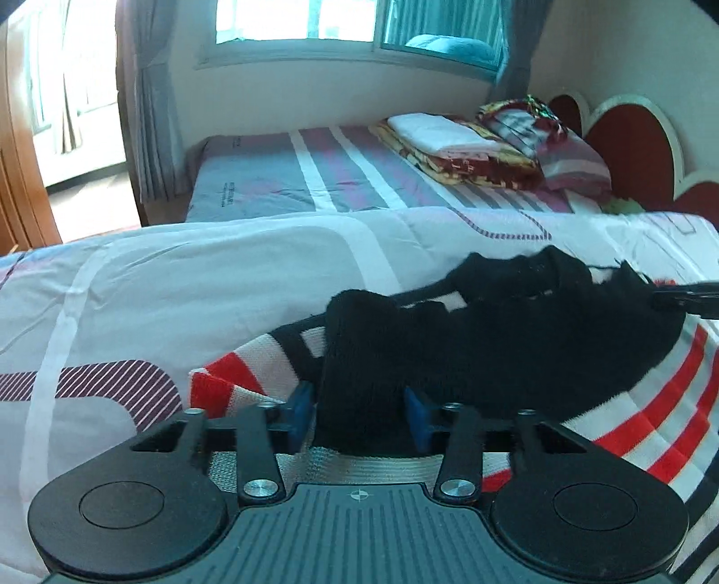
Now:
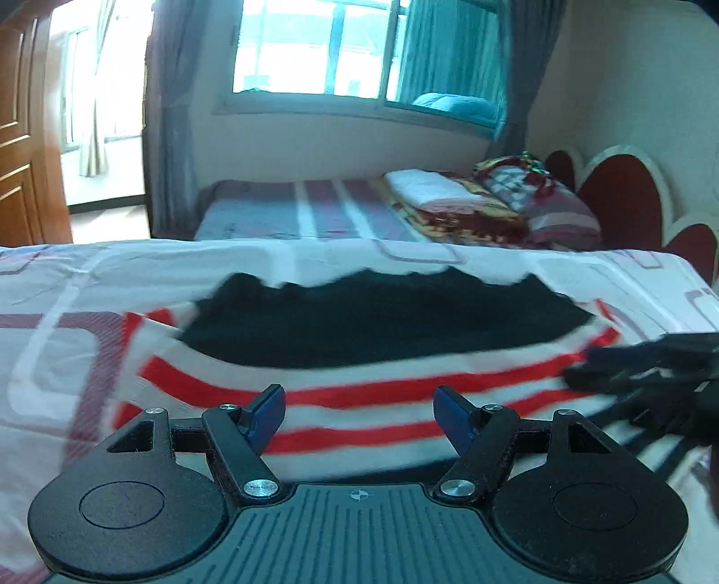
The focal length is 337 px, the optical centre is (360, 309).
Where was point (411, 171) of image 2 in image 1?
[415, 115]
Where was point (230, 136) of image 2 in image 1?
[215, 89]
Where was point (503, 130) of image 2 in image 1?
[505, 73]
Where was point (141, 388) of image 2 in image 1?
hidden
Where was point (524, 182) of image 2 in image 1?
[534, 127]
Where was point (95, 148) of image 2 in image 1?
[68, 123]
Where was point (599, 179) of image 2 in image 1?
[607, 126]
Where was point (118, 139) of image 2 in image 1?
[92, 110]
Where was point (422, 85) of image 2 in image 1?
[413, 26]
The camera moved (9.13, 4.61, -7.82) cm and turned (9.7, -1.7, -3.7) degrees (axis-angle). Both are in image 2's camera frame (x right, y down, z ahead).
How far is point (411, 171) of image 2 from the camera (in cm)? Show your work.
Same point in image 1: (415, 115)
Lens distortion: too large to triangulate
Depth by eye ≈ 149.4 cm
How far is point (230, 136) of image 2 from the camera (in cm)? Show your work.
Same point in image 1: (215, 89)
Lens distortion: too large to triangulate
Depth by eye ≈ 142.0 cm
